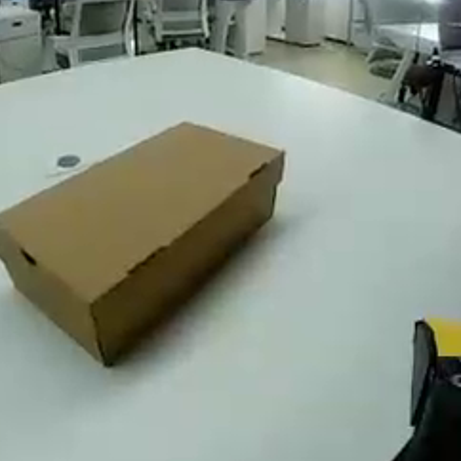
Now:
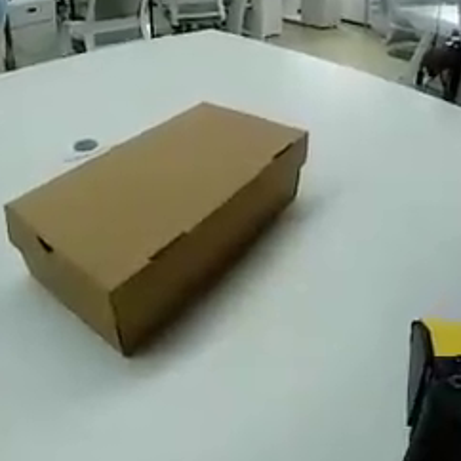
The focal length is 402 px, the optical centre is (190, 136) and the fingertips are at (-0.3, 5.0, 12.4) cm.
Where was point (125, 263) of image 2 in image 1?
[104, 276]
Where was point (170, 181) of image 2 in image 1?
[149, 198]
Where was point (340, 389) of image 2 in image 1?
[317, 398]
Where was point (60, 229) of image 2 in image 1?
[42, 242]
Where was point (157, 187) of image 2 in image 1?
[136, 204]
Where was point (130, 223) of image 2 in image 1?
[110, 238]
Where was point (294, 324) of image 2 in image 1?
[270, 337]
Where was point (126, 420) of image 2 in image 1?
[108, 426]
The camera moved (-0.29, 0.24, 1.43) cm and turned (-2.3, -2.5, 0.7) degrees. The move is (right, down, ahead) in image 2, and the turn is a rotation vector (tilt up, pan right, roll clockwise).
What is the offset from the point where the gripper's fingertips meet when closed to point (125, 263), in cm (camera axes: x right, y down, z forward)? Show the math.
Match in image 1: (104, 276)
Lens distortion: too large to triangulate
Depth ≈ 27.8 cm
Right of the camera ≈ -4.7 cm
Down from the camera ≈ 9.2 cm
Offset = (right, down, depth) - fingertips = (-4.7, 9.2, 27.8) - (-0.3, 5.0, 12.4) = (-4.4, 4.2, 15.4) cm
Is that point where the fingertips would close? no
